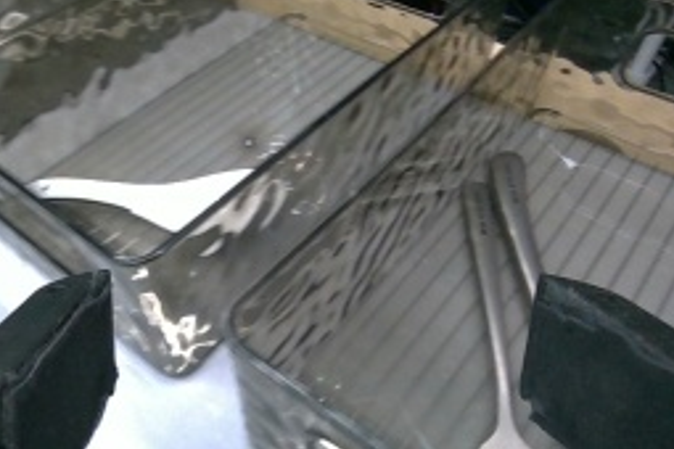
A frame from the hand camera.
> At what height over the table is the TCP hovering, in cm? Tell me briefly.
The tips are 11.4 centimeters up.
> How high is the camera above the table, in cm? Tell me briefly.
The camera is at 20.6 centimeters.
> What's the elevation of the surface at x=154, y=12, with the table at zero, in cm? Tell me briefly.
Its height is 3.8 centimeters.
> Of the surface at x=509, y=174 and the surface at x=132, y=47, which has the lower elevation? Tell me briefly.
The surface at x=509, y=174 is lower.
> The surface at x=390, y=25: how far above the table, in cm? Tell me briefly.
It's 1.6 centimeters up.
